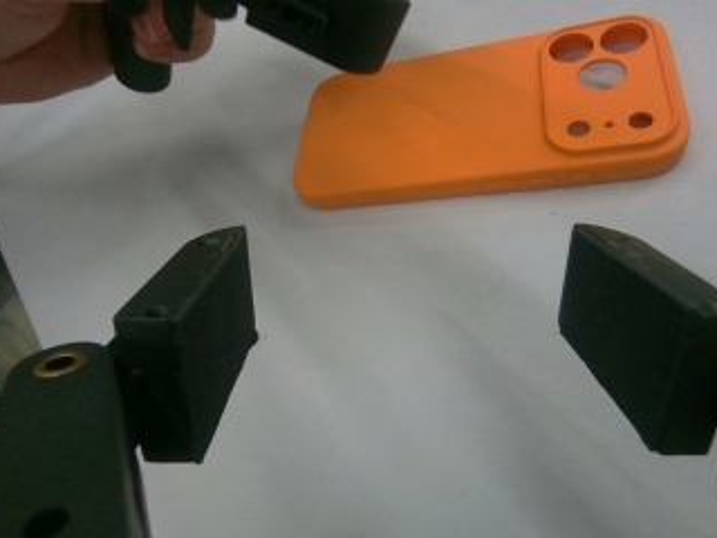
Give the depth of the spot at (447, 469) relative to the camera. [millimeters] 146 mm
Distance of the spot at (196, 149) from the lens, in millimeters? 271 mm
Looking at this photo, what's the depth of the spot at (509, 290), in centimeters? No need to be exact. 17 cm
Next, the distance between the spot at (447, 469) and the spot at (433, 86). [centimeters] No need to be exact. 16 cm
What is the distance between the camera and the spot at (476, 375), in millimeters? 157 mm
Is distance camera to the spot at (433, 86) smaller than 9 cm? no
